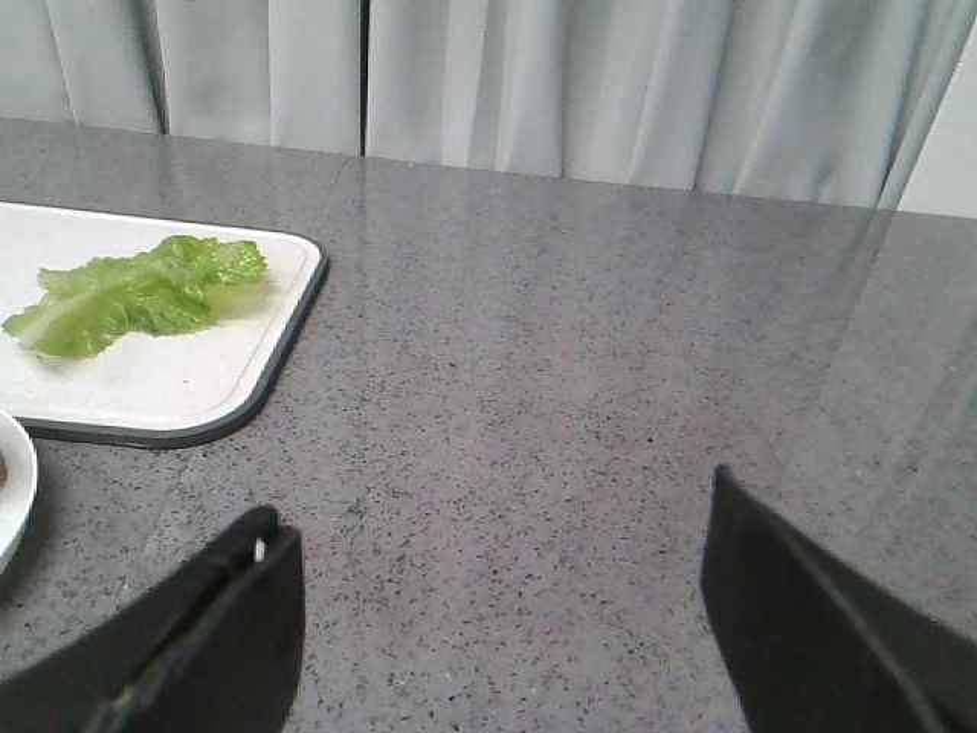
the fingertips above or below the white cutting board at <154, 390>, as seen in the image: below
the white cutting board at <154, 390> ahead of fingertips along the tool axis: 27.0 cm
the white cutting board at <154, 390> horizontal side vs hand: left
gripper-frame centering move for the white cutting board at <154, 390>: left: 18.0 cm, down: 9.1 cm
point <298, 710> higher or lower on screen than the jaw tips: lower
